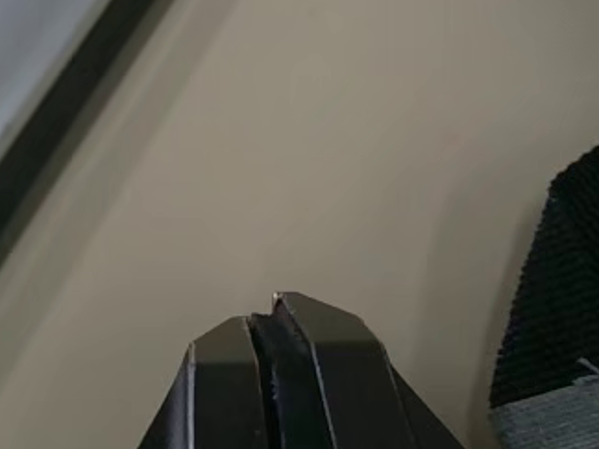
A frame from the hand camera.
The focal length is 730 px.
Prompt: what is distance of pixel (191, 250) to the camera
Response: 11.5 cm or so.

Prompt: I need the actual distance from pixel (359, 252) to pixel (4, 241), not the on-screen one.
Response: That's roughly 5.6 cm.

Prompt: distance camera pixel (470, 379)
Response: 10.4 cm or so.

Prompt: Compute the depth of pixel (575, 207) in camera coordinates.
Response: About 10.9 cm from the camera.

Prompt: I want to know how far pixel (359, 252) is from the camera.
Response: Looks like 11.4 cm.

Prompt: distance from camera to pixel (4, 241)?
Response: 11.2 cm or so.

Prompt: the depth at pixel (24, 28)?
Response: Estimated at 11.9 cm.

